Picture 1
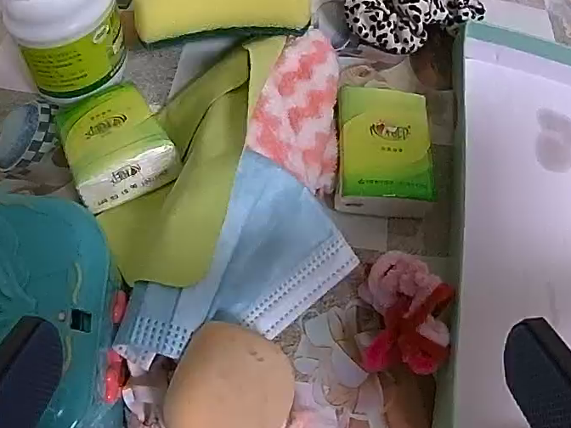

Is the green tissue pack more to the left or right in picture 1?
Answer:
left
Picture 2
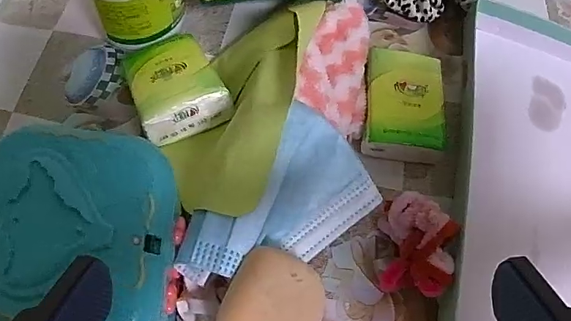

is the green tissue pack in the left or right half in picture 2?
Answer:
left
